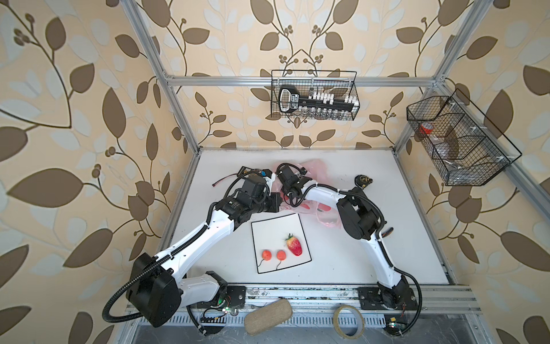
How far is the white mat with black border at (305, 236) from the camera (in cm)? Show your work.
Actual span ≈ 20.4 cm
Edges: (298, 212), (312, 260)
Span in the image = √((312 − 298)² + (260 − 212)²) = 50 px
Focal length ≈ 210 px
Distance = focal length × actual span / span in the image = 210 × 20.4 / 50 = 85.7 cm
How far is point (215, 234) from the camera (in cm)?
49.8
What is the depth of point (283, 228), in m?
1.182
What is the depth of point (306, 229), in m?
0.917
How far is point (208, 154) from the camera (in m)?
1.226
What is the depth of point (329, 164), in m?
1.190
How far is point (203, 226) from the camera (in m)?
0.509
